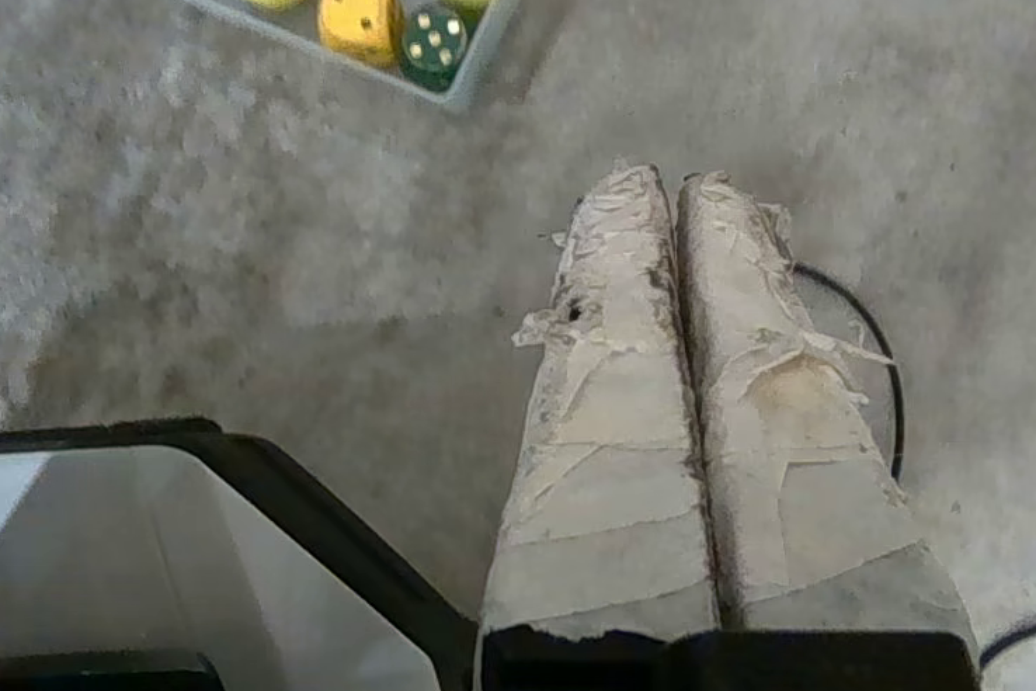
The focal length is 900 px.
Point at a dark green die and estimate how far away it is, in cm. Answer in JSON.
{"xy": [430, 52], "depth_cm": 62.9}
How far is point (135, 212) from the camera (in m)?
0.687
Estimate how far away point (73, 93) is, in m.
0.704
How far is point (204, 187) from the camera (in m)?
0.685
